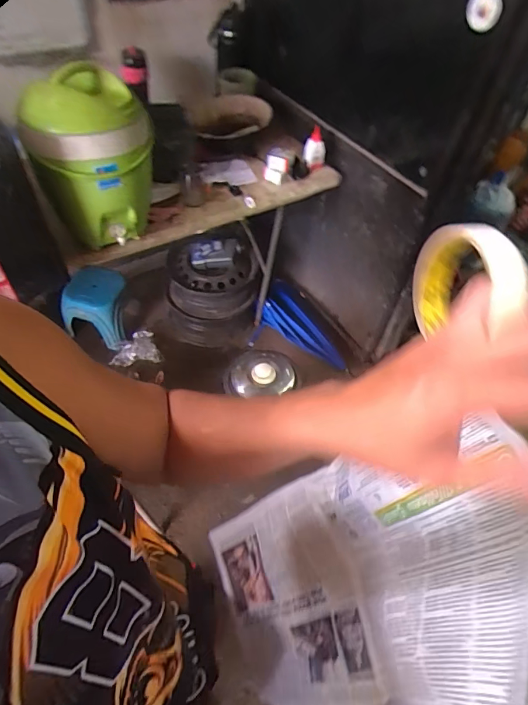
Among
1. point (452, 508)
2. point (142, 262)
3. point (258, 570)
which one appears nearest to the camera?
point (452, 508)

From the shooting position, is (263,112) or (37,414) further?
(263,112)

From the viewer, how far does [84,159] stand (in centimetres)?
92.6

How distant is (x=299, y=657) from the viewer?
2.062 feet

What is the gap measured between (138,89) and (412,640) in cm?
182.3

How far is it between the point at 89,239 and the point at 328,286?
122.7 cm

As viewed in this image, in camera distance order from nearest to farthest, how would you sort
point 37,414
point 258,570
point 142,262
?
point 37,414 < point 258,570 < point 142,262

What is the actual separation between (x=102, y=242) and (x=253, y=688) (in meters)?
1.312

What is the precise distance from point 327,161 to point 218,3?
82.1cm

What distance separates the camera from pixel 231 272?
5.925 feet

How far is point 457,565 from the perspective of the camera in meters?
0.377

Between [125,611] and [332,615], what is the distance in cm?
37.2

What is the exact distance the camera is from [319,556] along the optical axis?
606 millimetres

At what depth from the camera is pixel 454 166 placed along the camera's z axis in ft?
4.058

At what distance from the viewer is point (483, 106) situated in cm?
108.5

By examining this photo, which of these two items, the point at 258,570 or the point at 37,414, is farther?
the point at 258,570

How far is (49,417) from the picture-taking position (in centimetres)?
24.9

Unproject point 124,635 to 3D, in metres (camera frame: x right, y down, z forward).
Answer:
(-0.105, 0.211, 0.316)

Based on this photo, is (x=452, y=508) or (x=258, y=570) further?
(x=258, y=570)

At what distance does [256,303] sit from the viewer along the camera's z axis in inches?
79.65

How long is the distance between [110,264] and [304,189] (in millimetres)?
1357

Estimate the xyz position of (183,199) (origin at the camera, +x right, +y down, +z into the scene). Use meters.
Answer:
(-0.254, -0.482, 1.332)

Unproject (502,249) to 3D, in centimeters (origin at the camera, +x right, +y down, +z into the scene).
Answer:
(13.7, -5.9, 24.3)
